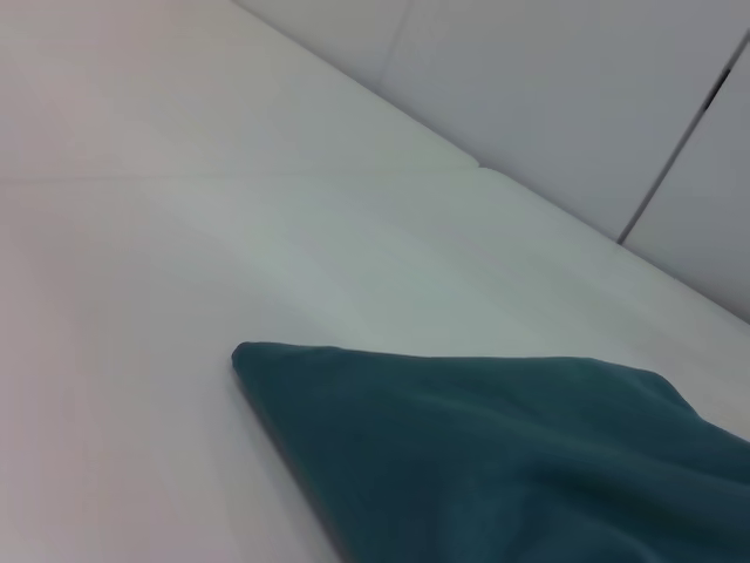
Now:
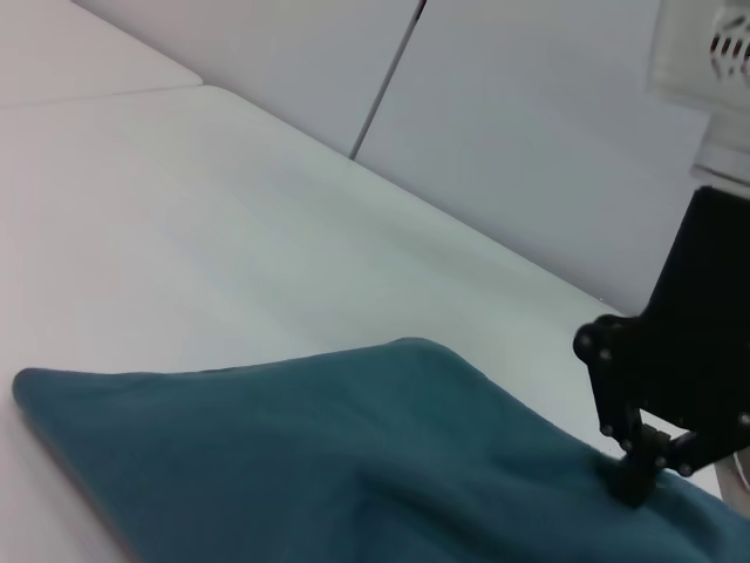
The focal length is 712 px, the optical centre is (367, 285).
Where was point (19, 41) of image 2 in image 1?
[330, 122]
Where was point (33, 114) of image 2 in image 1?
[336, 179]
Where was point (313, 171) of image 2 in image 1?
[577, 252]
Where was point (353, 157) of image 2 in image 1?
[620, 242]
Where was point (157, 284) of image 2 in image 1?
[423, 329]
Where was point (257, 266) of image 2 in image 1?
[515, 329]
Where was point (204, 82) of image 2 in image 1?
[480, 165]
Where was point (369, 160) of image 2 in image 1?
[637, 245]
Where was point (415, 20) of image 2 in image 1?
[704, 110]
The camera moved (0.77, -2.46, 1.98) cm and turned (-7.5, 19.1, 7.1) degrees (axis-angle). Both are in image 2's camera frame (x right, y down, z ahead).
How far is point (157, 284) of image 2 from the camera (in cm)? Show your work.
Same point in image 1: (423, 329)
Lens distortion: small
Without the rotation = (423, 329) rotated by (7.5, -19.1, -7.1) degrees = (181, 243)
Parallax in y = 243 - 284 = -41 px
Pixels from centre = 243 - 285 = -42 px
Depth = (focal length * move down - pixels from centre * move ahead) / parallax = (712 * (-2.46) - (-42) * 1.98) / (-41) = (-1751.52 - (-83.16)) / (-41) = -1668.36 / (-41) = 40.7 cm
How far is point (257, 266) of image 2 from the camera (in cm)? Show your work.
Same point in image 1: (515, 329)
Lens distortion: small
Without the rotation = (515, 329) rotated by (7.5, -19.1, -7.1) degrees = (274, 231)
Parallax in y = 231 - 266 = -35 px
Pixels from centre = 231 - 285 = -54 px
Depth = (focal length * move down - pixels from centre * move ahead) / parallax = (712 * (-2.46) - (-54) * 1.98) / (-35) = (-1751.52 - (-106.92)) / (-35) = -1644.6 / (-35) = 47.0 cm
